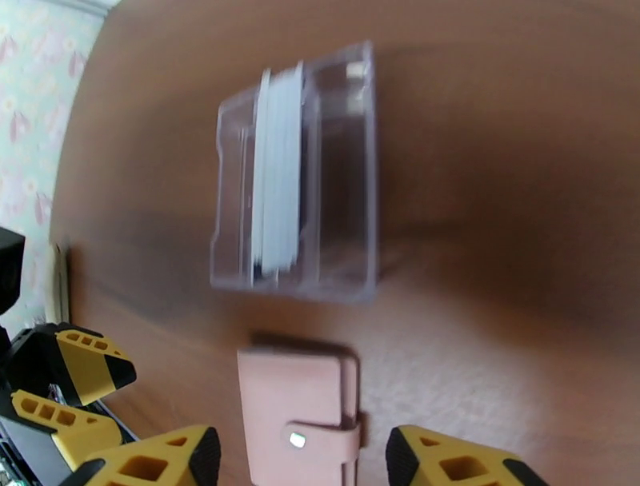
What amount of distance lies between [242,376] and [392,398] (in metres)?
0.099

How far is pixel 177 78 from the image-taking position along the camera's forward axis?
10.43 inches

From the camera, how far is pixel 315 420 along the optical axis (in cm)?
18.9

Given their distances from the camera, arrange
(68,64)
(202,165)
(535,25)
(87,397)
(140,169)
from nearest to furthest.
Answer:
(535,25)
(87,397)
(202,165)
(140,169)
(68,64)

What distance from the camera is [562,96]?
12.1 cm

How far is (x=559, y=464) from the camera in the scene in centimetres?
12.2

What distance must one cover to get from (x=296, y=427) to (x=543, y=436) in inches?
5.91

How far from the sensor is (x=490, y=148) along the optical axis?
14.6 centimetres

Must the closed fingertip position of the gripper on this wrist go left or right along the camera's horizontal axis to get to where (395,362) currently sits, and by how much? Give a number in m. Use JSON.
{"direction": "right", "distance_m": 0.042}

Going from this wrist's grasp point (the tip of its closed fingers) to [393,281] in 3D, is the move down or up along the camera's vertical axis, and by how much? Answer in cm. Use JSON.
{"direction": "up", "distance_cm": 4.0}

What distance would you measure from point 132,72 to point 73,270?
0.283 meters

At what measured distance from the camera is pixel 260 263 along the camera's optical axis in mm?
135

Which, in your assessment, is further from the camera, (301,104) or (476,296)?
(476,296)

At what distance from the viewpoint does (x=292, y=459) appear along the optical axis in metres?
0.197

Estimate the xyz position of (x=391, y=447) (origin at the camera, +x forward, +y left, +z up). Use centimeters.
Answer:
(8.7, -2.3, -5.4)

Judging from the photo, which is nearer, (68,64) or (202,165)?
(202,165)

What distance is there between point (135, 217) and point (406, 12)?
29.1 cm

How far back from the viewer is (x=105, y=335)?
335 mm

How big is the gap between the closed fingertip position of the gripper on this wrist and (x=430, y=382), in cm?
9.7

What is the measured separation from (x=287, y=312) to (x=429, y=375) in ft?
0.305

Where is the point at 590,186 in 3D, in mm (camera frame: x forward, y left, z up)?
(119, -140, 40)

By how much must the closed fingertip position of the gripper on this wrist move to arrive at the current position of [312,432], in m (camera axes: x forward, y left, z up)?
(0.097, 0.003, -0.053)

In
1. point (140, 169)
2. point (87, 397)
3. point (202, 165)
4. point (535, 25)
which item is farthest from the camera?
point (140, 169)

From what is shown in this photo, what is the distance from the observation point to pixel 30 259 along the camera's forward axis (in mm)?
478

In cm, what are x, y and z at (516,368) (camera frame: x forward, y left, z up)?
(14.2, -10.3, -5.2)

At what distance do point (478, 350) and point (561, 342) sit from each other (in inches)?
1.84

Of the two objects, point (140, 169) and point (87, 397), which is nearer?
point (87, 397)
